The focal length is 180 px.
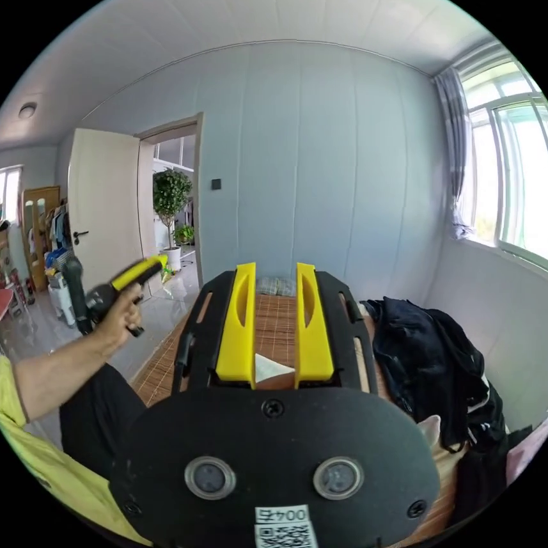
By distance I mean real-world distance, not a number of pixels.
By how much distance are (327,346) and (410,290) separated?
8.074 ft

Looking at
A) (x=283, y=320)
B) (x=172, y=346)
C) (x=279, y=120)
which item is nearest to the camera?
(x=172, y=346)

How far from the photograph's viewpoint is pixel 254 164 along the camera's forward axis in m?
1.54

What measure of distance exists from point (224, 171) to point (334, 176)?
1085 mm

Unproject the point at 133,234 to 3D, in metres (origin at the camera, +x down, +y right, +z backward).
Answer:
(-0.511, -1.863, -1.902)

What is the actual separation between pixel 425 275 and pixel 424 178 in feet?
3.84

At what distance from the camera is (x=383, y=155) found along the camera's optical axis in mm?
1372

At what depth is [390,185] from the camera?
147.2cm

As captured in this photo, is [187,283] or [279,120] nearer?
[279,120]

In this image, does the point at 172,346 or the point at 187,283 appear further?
the point at 187,283

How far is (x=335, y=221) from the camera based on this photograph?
1684mm

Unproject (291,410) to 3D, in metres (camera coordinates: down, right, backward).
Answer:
(0.041, 0.005, -0.044)

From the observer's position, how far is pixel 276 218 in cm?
173.2

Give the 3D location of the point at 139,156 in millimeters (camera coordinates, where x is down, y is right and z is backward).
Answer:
(-1530, -1778, -1632)

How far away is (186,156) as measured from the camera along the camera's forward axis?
3218 mm

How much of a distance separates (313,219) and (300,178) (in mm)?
422

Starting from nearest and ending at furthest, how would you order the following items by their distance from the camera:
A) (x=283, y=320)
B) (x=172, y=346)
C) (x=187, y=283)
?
(x=172, y=346) < (x=283, y=320) < (x=187, y=283)

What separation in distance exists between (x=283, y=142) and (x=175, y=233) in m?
2.92

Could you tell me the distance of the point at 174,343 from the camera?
0.80 m

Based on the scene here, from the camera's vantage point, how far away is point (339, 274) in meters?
1.87

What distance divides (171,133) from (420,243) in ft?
10.69

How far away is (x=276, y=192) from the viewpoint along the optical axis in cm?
163.6
